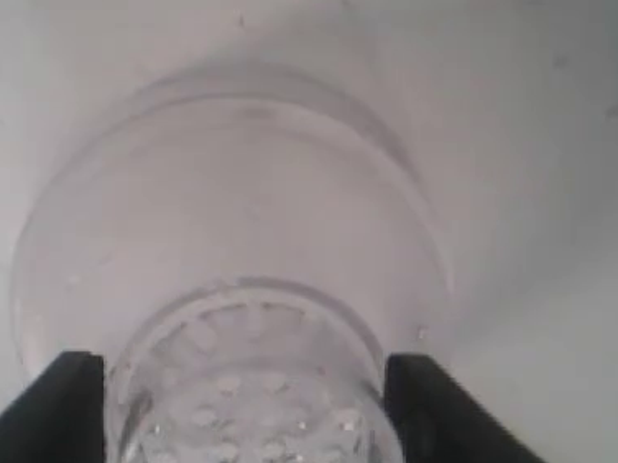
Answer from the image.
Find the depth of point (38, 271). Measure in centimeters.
Looks like 17.7 centimeters.

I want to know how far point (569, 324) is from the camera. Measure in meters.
Around 0.192 meters.

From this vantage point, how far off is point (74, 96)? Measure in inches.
Point (74, 96) sits about 6.5 inches away.

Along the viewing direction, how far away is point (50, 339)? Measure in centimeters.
Roughly 17.8 centimeters.

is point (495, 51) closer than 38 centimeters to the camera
Yep

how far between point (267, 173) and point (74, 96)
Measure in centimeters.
Roughly 4.4 centimeters.

